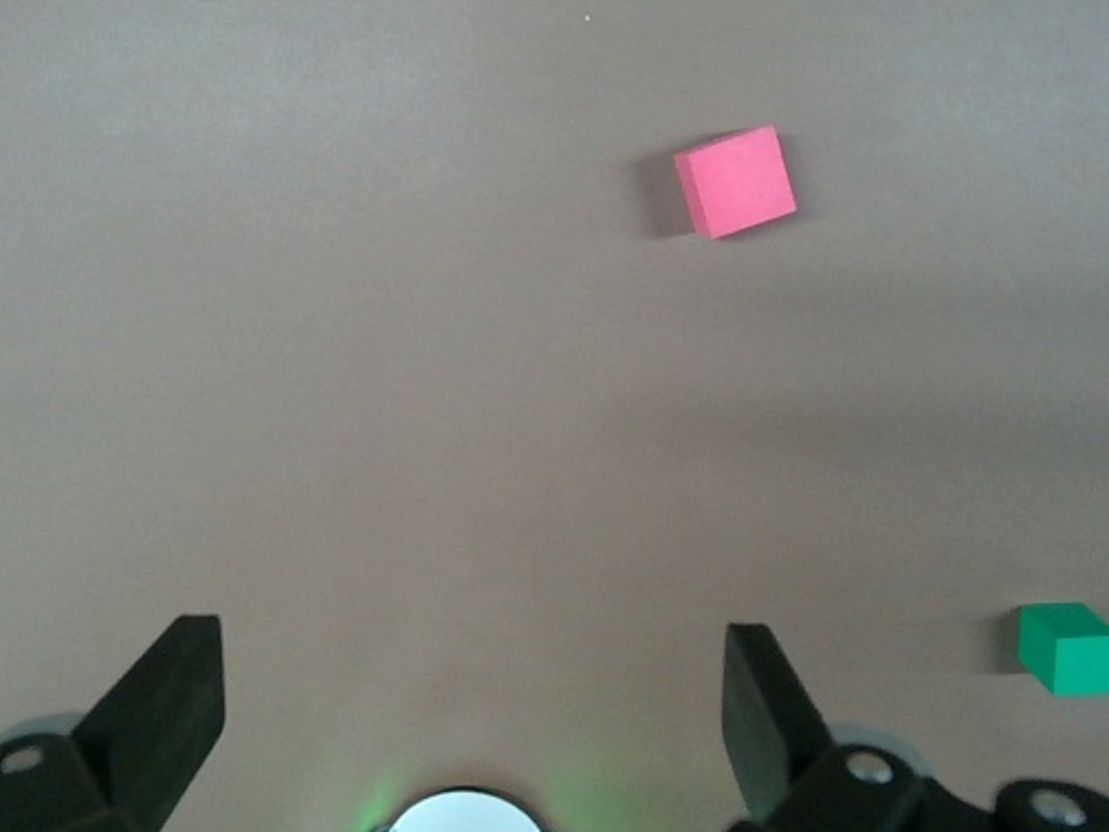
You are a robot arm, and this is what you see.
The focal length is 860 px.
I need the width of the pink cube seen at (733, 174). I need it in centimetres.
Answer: 6.5 centimetres
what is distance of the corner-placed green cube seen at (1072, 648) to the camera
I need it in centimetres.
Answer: 64.1 centimetres
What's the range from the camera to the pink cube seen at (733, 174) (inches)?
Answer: 22.2 inches
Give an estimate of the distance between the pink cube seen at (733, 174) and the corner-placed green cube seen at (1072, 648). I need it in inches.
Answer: 17.6 inches
